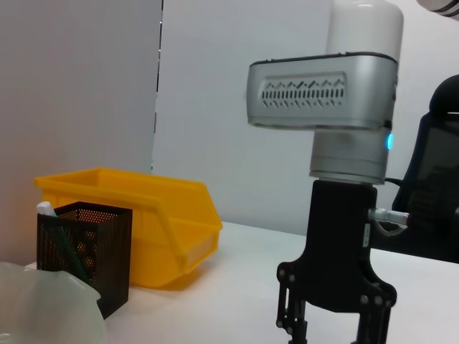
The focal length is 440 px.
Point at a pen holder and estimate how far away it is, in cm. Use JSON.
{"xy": [84, 243], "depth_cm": 43.5}
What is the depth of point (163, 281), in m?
0.533
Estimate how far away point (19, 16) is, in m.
0.573
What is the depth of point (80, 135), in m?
0.711
